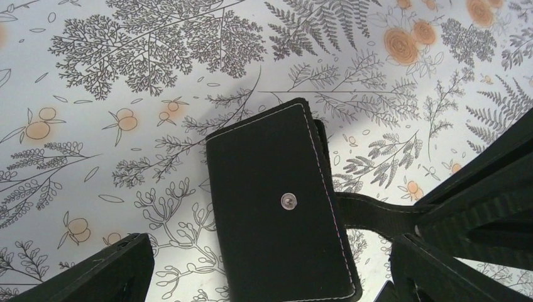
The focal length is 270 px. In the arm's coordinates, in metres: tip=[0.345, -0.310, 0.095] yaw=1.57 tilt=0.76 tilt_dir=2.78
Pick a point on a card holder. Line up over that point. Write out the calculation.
Card holder: at (289, 264)
Going straight down, the gripper lands at: (236, 239)
Gap right in the picture ≈ 0.023 m
Gap up in the picture ≈ -0.012 m
Picture right, in the arm's axes = (cos(yaw), sin(yaw)) = (cos(1.57), sin(1.57)) = (0.001, 1.000)
Picture up, in the arm's axes = (-sin(yaw), cos(yaw)) = (-1.000, 0.001)
Move = gap right * picture right + gap up * picture up = 0.023 * (0.001, 1.000) + (-0.012) * (-1.000, 0.001) = (0.012, 0.023) m
Target = tip + move = (0.345, -0.310) + (0.012, 0.023) = (0.357, -0.287) m
Length of the move = sqrt(0.012^2 + 0.023^2) = 0.026 m
Lined up to begin with (within 0.02 m)? 0.026 >= 0.02, so no
